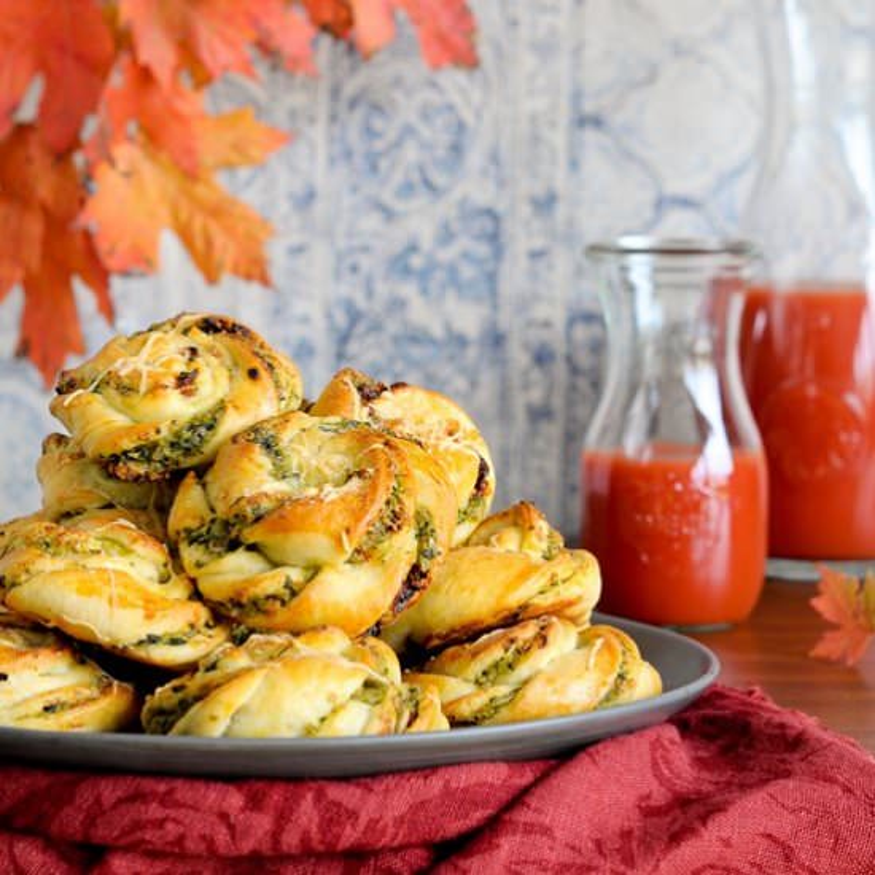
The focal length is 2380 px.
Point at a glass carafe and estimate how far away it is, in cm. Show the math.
Position in the image: (673, 438)
Edges: (667, 241), (683, 626)
Apparent size = √((683 - 667)² + (626 - 241)²) = 385 px
Physical size ≈ 14.8 cm
Depth = focal length × physical size / apparent size = 2380 × 14.8 / 385 = 91.5 cm
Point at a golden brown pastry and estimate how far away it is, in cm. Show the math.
Position in the image: (293, 692)
Edges: (150, 696), (433, 692)
Apparent size = √((433 - 150)² + (696 - 692)²) = 283 px
Physical size ≈ 7.5 cm
Depth = focal length × physical size / apparent size = 2380 × 7.5 / 283 = 63.1 cm
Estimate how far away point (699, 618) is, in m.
0.907
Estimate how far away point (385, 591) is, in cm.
65.1
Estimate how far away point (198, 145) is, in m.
1.022
